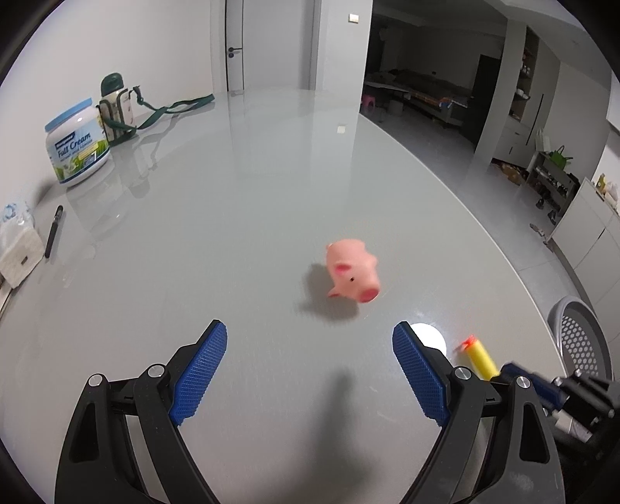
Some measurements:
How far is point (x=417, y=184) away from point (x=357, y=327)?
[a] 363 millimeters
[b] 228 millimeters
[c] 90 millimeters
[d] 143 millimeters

b

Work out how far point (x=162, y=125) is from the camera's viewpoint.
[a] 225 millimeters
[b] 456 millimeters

b

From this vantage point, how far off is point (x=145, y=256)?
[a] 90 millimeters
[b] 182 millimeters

b

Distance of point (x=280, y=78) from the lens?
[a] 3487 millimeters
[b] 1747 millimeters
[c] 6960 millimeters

b

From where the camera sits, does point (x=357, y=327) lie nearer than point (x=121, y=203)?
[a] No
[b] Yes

b

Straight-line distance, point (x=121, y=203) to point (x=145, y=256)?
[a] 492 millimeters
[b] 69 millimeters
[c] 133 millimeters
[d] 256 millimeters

c

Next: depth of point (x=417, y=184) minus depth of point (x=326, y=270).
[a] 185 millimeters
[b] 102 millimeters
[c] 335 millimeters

b

